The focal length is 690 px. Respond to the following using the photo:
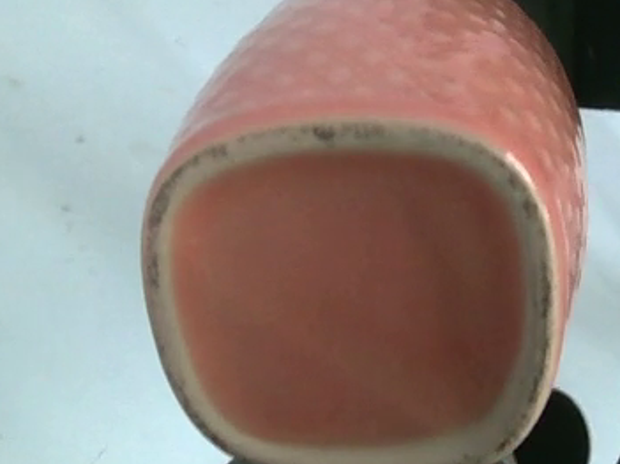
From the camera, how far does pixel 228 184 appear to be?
0.08 m

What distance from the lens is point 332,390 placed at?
85mm

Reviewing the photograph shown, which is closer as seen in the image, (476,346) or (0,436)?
(476,346)

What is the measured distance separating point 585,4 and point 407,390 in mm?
125

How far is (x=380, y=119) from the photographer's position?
0.252 feet

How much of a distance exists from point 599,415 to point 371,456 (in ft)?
1.66

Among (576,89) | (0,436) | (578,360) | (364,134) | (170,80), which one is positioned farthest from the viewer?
(578,360)

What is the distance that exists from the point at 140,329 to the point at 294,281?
35.7 centimetres

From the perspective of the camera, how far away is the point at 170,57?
487 millimetres

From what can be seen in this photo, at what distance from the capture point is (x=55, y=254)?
1.379ft

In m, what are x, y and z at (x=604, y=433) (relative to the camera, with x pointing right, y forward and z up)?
(0.237, 0.520, -0.160)

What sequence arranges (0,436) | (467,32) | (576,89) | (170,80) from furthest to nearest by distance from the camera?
(170,80) → (0,436) → (576,89) → (467,32)

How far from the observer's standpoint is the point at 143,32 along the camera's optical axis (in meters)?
0.49

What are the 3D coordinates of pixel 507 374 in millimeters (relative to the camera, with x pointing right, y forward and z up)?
(24, 81, -17)

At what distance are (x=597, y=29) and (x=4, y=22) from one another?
39.4 cm

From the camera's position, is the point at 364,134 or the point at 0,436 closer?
the point at 364,134

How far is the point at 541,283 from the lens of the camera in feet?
0.26

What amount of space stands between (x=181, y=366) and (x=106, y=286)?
35.2 cm

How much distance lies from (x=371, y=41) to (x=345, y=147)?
22 millimetres

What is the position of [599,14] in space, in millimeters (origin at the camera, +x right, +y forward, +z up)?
(70, 165, 53)

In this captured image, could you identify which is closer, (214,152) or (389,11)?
(214,152)

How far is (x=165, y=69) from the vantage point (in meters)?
0.48

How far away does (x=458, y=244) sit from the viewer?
7.9 cm
